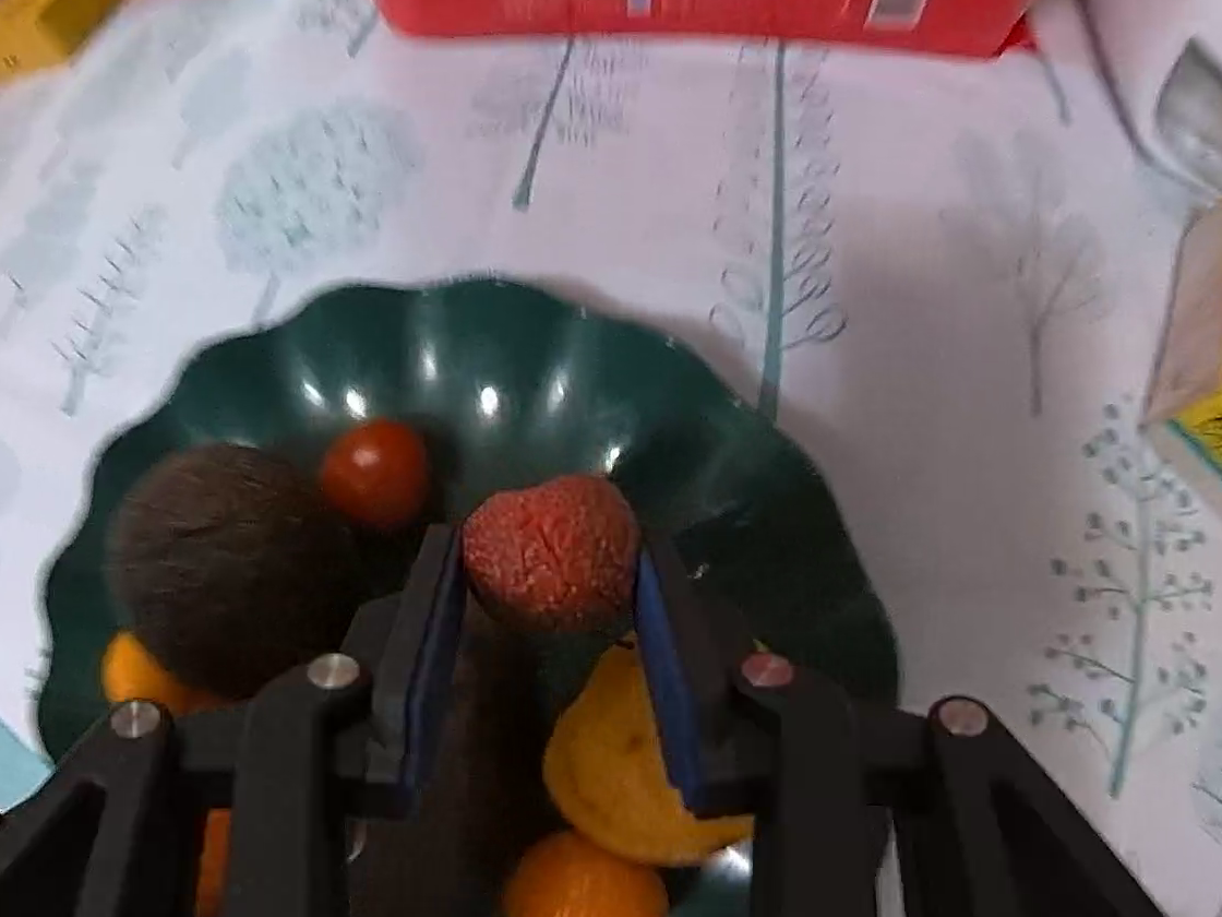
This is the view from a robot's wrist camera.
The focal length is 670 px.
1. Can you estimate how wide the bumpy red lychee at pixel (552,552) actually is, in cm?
It's about 3 centimetres across.
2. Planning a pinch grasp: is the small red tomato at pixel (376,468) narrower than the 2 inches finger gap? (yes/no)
yes
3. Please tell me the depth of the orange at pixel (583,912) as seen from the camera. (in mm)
Looks like 102 millimetres.
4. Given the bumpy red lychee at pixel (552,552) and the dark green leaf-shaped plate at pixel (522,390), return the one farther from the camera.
That would be the dark green leaf-shaped plate.
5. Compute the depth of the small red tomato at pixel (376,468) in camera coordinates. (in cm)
16 centimetres, roughly.
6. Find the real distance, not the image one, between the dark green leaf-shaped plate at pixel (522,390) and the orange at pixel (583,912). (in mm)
About 127 millimetres.
